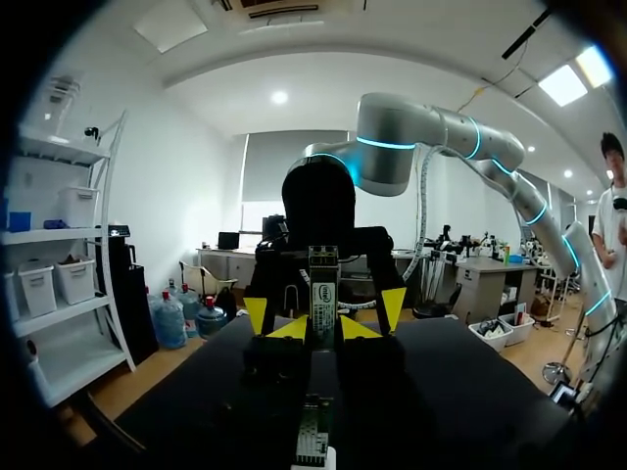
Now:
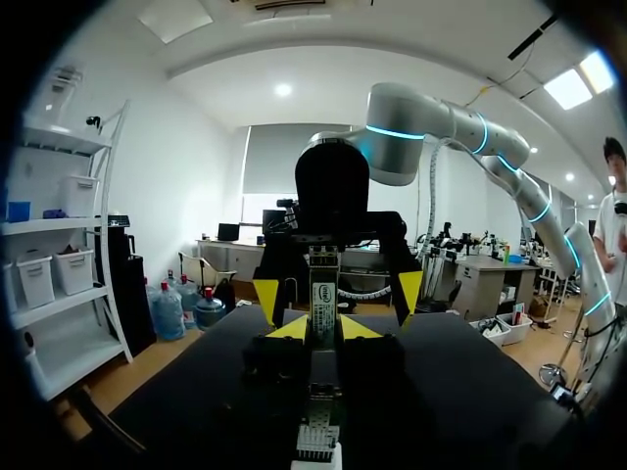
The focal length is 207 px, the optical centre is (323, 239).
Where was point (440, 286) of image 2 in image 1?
[441, 289]
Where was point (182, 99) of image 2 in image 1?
[180, 108]
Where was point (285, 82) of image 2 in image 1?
[281, 90]
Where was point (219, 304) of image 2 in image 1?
[221, 312]
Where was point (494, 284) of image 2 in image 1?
[495, 285]
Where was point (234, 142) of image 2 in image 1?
[232, 150]
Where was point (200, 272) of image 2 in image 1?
[201, 281]
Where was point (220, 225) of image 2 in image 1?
[220, 234]
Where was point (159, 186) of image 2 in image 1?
[158, 196]
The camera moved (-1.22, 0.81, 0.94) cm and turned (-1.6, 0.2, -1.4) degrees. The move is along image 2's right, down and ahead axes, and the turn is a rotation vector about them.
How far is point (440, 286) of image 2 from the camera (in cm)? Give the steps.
In image 1: (441, 289)
Lens distortion: too large to triangulate
Depth by eye ~ 203.4 cm
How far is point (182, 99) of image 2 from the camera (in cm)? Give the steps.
In image 1: (180, 108)
Lens distortion: too large to triangulate
Depth by eye ~ 155.5 cm
